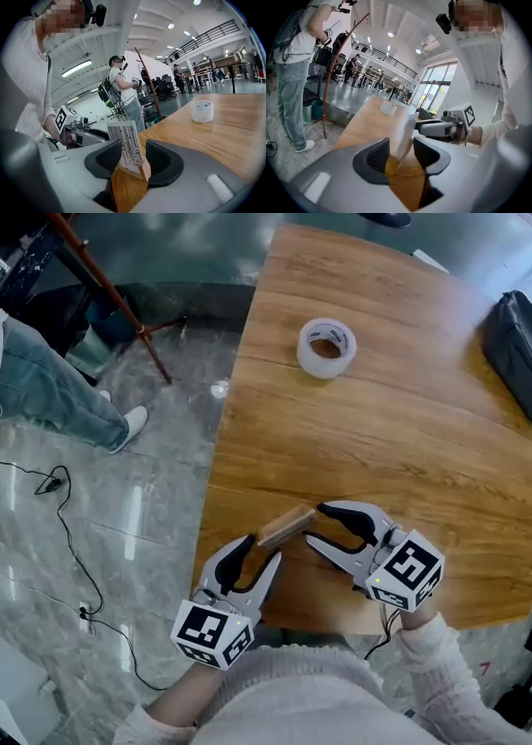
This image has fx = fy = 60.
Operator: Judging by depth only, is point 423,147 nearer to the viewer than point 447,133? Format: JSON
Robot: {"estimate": true}
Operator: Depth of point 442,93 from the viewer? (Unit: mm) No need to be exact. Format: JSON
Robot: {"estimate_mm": 3507}
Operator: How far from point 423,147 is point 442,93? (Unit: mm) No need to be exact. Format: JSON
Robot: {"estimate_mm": 4436}
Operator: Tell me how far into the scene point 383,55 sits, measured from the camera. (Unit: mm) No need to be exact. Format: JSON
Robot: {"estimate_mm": 4747}
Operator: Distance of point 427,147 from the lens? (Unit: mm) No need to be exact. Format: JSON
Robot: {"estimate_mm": 61}
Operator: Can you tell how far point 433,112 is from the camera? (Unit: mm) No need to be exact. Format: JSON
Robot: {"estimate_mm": 3599}
